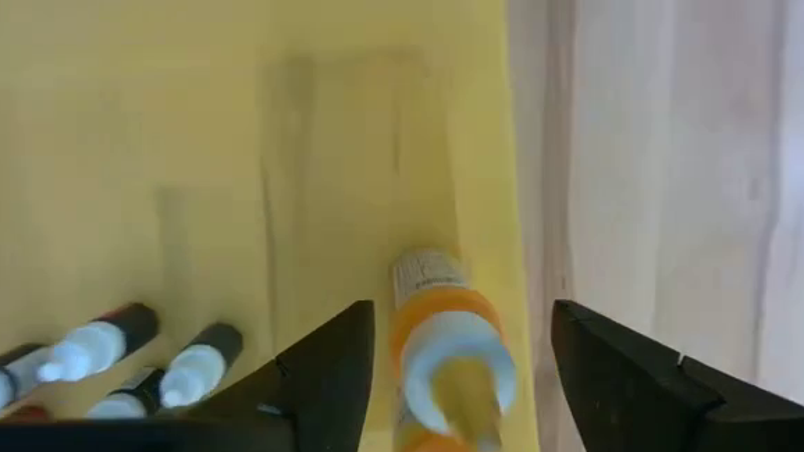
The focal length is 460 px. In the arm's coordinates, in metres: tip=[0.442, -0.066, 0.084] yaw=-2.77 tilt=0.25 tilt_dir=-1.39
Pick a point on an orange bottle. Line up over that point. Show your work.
Orange bottle: pixel (447, 365)
Going straight down, the gripper lands at: (474, 323)
Error right in the image ≈ -0.006 m
Error up in the image ≈ -0.008 m
Image right, in the arm's axes = (cos(yaw), sin(yaw)) = (cos(-2.77), sin(-2.77)) = (-0.932, -0.363)
Image up, in the arm's axes = (-sin(yaw), cos(yaw)) = (0.363, -0.932)
Move = error right × image right + error up × image up = -0.006 × (-0.932, -0.363) + (-0.008) × (0.363, -0.932) = (0.003, 0.010) m
Goal = tip + move = (0.442, -0.066) + (0.003, 0.010) = (0.445, -0.056) m
Length of the move = √(0.003² + 0.010²) = 0.010 m
Lined up before the move (within 0.02 m)? 0.010 < 0.02, so yes
